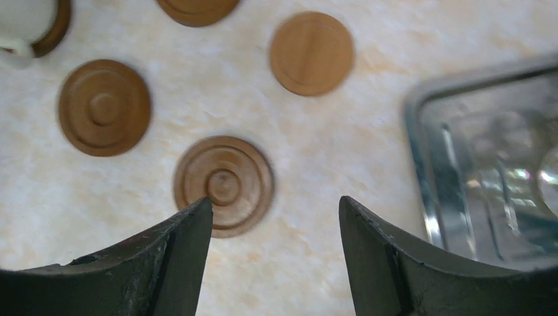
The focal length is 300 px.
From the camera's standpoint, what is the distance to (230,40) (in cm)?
33.0

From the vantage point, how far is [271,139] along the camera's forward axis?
1.061 feet

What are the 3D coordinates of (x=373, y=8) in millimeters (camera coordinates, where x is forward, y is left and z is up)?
(315, -101, 160)

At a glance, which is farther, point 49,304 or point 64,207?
point 64,207

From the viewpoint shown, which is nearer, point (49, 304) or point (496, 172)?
point (49, 304)

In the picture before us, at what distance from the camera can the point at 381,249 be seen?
0.284 ft

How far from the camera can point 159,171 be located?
33.6 cm

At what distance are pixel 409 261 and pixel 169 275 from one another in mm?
69

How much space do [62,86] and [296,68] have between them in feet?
0.88

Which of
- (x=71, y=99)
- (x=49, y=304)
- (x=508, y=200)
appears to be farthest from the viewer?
(x=71, y=99)

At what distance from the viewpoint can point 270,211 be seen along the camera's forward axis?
0.32 metres

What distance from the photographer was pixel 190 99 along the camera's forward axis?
333mm

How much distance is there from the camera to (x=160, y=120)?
337 mm

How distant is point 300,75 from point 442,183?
0.19 meters

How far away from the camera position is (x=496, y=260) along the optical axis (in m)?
0.29

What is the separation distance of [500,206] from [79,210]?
0.46 metres

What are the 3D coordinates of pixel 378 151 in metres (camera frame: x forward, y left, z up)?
(0.311, -0.105, 0.007)

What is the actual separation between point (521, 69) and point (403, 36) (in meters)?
0.12

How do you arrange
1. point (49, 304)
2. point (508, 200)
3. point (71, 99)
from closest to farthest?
1. point (49, 304)
2. point (508, 200)
3. point (71, 99)

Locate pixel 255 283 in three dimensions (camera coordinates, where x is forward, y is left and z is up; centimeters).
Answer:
(32.2, 2.5, -13.7)

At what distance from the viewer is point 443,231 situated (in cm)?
30.0

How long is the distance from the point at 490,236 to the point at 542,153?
0.10 m
